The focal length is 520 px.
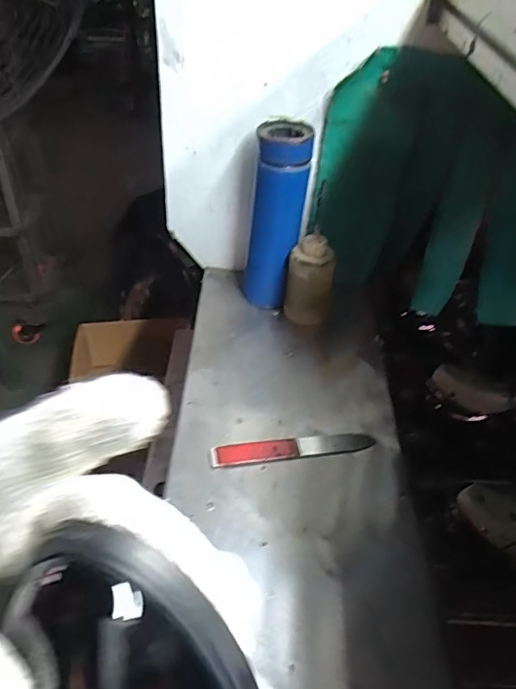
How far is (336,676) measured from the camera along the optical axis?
38.1cm

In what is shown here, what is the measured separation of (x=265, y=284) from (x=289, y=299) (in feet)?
0.152

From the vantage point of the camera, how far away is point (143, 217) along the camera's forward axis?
4.744 feet

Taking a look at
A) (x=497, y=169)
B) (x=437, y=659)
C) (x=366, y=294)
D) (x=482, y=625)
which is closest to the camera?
(x=437, y=659)

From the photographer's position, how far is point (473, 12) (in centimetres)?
44.6

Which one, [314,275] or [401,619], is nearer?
[401,619]

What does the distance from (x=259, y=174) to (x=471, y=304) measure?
300 mm

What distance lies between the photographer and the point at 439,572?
1.536 ft

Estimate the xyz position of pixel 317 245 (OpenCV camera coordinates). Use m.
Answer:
(0.070, -0.116, 0.611)

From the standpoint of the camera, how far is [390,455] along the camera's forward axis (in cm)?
52.6

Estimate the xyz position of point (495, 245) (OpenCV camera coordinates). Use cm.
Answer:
(28.3, -11.8, 62.0)

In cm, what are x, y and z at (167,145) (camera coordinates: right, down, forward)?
(-11.1, -24.4, 63.9)

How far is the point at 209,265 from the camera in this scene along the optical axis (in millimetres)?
747

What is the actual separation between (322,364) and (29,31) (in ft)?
2.417

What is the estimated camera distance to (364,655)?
0.390 m

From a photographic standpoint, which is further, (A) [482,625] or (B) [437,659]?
(A) [482,625]

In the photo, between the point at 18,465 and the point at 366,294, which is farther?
the point at 366,294

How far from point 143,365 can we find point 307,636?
2.987 feet

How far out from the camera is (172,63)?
0.581m

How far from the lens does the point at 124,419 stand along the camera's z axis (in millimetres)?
150

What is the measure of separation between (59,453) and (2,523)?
35 millimetres

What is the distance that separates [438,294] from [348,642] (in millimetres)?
425

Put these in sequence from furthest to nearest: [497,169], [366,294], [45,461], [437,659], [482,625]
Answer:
[366,294] → [497,169] → [482,625] → [437,659] → [45,461]
